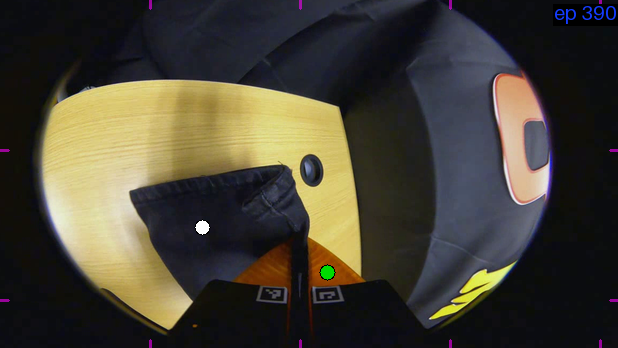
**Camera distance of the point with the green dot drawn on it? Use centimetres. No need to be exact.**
Relative to the camera, the point with the green dot drawn on it sits at a depth of 9 centimeters.

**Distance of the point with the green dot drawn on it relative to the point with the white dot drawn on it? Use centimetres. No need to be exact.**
The estimated distance from the point with the green dot drawn on it to the point with the white dot drawn on it is 14 centimeters.

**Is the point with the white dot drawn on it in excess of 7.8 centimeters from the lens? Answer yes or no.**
yes

